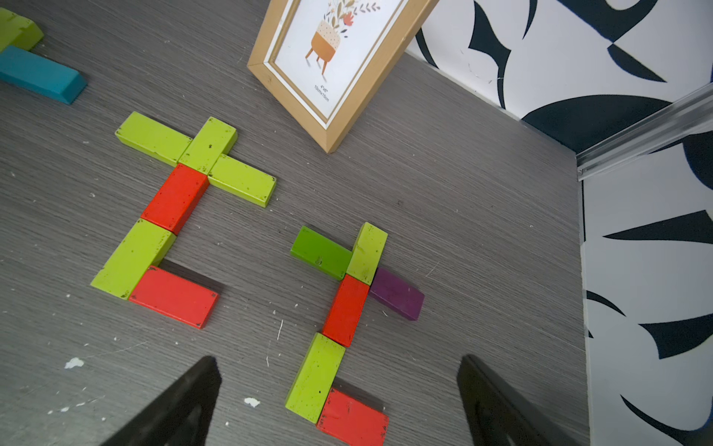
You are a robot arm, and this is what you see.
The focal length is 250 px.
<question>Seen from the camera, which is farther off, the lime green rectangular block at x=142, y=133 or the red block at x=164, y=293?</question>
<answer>lime green rectangular block</answer>
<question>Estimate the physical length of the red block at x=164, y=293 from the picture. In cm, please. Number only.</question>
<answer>6.1</answer>
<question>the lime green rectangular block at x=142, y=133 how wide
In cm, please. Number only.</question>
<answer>3.3</answer>
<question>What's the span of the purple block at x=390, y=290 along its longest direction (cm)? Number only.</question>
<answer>5.9</answer>
